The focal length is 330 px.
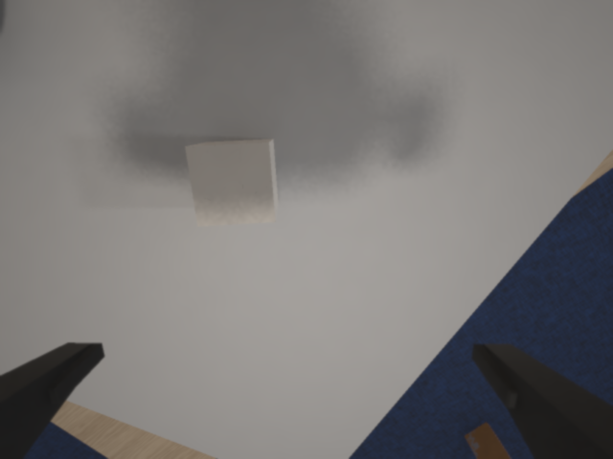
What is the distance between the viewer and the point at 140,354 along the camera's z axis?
10.60 inches

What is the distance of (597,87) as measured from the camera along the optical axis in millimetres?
221

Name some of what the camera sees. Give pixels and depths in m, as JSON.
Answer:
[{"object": "block", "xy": [233, 182], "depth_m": 0.184}]

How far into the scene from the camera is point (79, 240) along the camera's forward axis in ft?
0.779

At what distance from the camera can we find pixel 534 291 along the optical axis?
52.47 inches

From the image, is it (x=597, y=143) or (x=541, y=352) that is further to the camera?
(x=541, y=352)

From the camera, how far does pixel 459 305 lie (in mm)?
269

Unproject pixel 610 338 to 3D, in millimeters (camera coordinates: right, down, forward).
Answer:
(1326, 478, 1425)

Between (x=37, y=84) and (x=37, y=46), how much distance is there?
0.022 m

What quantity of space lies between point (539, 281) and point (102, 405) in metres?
1.527

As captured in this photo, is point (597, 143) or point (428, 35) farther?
point (597, 143)

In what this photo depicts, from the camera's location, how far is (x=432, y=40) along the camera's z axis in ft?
0.681

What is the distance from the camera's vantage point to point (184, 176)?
227 mm

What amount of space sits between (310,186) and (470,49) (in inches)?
5.34

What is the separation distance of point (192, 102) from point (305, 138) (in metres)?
0.077

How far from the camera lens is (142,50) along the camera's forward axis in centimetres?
20.2

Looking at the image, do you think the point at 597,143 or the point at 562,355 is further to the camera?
the point at 562,355

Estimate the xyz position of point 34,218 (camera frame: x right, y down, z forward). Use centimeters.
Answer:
(-19.2, -0.8, 23.1)
